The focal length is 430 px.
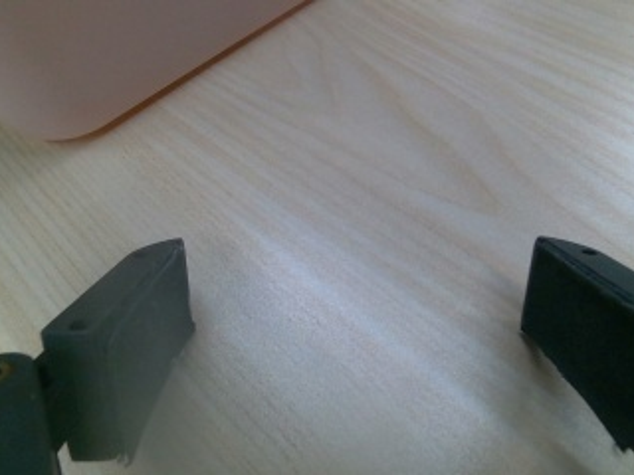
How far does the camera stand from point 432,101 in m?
0.137

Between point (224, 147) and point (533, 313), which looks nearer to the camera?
point (533, 313)

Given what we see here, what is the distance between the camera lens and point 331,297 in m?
0.106

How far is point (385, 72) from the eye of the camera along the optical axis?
5.70 inches

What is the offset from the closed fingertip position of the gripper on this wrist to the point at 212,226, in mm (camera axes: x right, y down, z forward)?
(-37, -9, 5)

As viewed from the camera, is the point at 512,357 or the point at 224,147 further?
the point at 224,147

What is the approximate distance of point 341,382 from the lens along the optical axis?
0.316 ft

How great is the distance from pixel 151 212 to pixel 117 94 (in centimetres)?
3.9

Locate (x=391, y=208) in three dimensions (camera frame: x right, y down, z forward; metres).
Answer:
(0.020, -0.008, 0.118)

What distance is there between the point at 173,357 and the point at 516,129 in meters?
0.116

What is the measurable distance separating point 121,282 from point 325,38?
0.390 feet

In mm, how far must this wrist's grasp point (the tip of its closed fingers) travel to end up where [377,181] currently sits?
26

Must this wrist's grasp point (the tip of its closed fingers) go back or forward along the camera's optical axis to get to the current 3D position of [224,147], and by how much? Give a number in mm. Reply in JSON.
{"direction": "forward", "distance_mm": 18}

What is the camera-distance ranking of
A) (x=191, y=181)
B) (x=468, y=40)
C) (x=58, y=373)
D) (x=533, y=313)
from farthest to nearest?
(x=468, y=40) > (x=191, y=181) > (x=533, y=313) > (x=58, y=373)

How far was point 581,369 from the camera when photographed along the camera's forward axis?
7.4cm

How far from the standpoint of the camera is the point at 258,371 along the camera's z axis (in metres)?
0.098

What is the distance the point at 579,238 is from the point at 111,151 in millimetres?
136

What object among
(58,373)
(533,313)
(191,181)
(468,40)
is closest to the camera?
(58,373)

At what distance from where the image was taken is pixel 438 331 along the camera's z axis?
10.2 cm

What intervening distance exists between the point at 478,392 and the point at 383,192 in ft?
0.185

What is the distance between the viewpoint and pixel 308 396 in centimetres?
9.5

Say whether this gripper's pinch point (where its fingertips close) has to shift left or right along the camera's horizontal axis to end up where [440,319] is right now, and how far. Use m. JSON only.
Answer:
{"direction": "right", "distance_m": 0.020}

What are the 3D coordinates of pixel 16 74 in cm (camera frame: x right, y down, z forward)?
(-7.6, -4.2, 10.9)

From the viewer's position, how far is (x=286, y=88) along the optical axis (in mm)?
142

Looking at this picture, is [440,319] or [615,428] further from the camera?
[440,319]

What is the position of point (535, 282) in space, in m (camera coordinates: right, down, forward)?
(0.043, 0.009, 0.085)

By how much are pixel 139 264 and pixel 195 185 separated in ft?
0.163
